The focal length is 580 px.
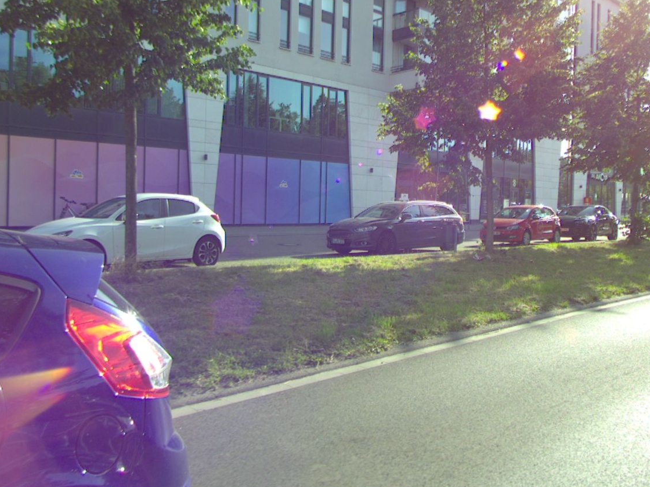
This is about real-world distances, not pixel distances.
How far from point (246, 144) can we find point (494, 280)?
1703cm

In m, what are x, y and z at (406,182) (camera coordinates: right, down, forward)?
(4.71, -3.45, 33.73)

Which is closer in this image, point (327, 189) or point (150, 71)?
point (150, 71)

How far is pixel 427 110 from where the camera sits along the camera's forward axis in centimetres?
1496

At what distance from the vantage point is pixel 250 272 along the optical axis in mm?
9982

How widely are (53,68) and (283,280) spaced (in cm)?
468

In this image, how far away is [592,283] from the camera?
35.9ft

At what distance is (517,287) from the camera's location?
409 inches

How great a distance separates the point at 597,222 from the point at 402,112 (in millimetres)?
13388

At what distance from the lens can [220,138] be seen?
24640 mm

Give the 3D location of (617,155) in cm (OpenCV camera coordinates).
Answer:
(1218, -359, 2474)

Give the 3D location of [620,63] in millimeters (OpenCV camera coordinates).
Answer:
(11168, -6592, 22270)

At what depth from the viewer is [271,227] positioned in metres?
25.2

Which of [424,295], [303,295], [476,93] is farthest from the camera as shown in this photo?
[476,93]

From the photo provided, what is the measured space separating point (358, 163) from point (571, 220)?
430 inches

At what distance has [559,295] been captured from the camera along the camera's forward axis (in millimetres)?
9521

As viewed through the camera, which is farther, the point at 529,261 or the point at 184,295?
the point at 529,261

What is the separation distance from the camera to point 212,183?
24.5 m

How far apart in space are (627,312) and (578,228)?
1700 cm

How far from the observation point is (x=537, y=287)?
10327 mm

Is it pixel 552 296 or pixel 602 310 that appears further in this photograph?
pixel 552 296

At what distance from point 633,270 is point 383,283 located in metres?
6.93

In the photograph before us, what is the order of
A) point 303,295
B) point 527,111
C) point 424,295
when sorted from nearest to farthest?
point 303,295
point 424,295
point 527,111
